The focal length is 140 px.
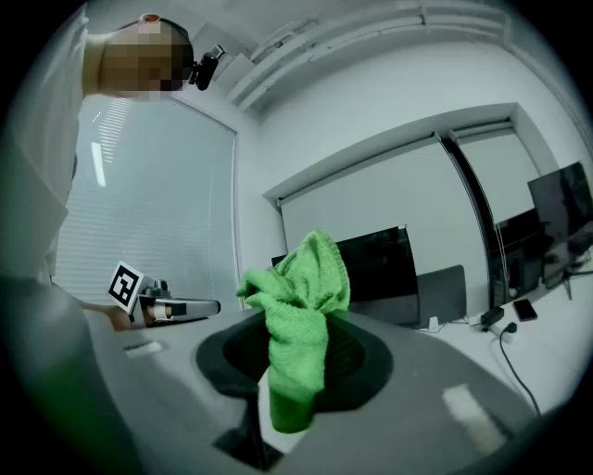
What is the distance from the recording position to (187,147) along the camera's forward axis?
0.684 m

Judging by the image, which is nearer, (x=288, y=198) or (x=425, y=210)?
(x=425, y=210)

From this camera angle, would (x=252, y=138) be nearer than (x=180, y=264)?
No

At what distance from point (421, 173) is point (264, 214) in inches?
44.34

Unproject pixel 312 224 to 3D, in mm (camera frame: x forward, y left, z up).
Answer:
(1011, -113, 82)

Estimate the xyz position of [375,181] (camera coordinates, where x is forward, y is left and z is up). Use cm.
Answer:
(78.9, -50.0, 34.9)

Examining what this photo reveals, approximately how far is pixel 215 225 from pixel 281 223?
0.598 meters

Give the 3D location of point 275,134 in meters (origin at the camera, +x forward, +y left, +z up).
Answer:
(1.169, 0.208, 0.976)

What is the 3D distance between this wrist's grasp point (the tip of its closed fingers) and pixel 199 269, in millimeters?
732

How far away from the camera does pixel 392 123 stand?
591 millimetres

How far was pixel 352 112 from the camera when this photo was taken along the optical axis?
29.44 inches

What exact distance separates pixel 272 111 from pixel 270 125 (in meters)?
0.261

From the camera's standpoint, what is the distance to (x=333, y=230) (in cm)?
92.1

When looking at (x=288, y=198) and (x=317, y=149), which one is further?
(x=288, y=198)

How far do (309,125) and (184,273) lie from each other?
1.302m

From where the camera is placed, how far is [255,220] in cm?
100.2

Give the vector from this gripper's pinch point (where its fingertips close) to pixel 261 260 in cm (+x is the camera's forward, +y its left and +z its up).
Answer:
(84.5, 24.1, -11.5)

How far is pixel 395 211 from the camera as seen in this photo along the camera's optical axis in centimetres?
71.3

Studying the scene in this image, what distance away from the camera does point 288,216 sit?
114.5 cm

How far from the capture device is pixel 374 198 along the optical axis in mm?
787

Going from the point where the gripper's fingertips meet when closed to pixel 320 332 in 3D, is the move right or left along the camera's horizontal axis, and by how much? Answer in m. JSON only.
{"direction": "right", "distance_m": 0.022}

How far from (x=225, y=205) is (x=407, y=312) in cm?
109.6

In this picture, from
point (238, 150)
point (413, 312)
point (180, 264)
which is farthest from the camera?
point (238, 150)

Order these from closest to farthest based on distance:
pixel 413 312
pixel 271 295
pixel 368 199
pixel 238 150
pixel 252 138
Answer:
1. pixel 271 295
2. pixel 413 312
3. pixel 368 199
4. pixel 238 150
5. pixel 252 138

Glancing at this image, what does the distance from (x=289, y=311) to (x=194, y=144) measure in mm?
1170

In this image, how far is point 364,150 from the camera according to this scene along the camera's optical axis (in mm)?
768

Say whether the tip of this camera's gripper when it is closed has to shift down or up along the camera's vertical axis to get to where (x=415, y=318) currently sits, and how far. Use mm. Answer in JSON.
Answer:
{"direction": "down", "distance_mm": 244}
